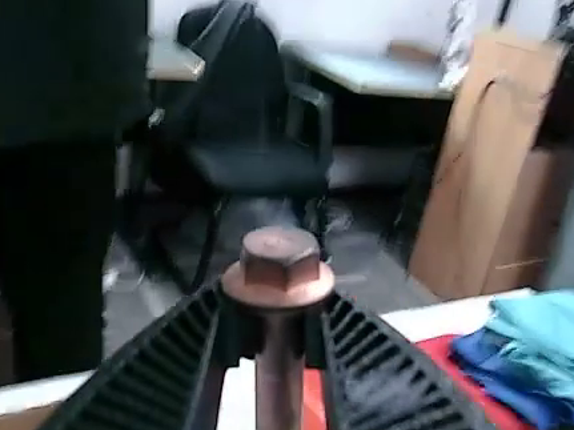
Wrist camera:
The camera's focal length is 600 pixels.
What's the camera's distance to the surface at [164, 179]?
1.88 metres, roughly.
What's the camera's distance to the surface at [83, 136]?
0.78 metres, roughly.
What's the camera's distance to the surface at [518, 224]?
1.79 metres, roughly.
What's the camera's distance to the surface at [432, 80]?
1.96 metres, roughly.
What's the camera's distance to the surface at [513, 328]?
0.58 metres, roughly.
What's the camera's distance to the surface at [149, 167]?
1.89 metres, roughly.
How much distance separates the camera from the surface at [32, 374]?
Roughly 0.98 metres from the viewpoint.
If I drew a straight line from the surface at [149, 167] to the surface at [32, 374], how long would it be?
Estimated: 1.00 metres.
